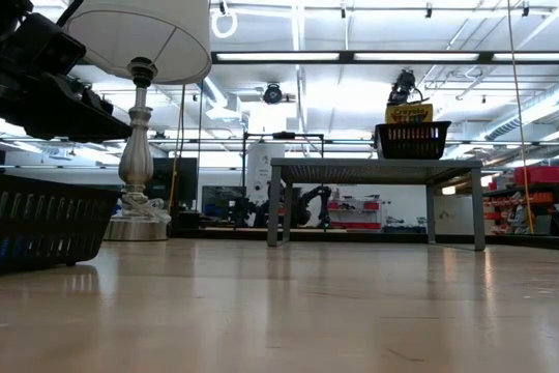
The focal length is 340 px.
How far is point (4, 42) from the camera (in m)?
0.36
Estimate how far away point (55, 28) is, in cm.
33.4
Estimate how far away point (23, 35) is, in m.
0.33
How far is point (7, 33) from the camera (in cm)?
36.0
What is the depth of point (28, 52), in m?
0.33
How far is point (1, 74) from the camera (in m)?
0.30
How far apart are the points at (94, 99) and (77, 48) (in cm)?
5.6
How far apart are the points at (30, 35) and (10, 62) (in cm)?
6.6
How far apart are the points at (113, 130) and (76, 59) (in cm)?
11.0
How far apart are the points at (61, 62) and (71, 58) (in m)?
0.01
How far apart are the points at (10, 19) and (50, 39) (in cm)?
7.6
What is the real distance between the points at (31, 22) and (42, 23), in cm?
1.0
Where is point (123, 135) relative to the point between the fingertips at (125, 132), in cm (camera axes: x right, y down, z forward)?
-0.7, 0.2, 1.0
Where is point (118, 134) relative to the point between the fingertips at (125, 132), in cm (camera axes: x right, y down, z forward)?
0.0, 0.4, -1.4
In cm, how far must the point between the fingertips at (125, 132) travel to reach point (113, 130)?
1.6
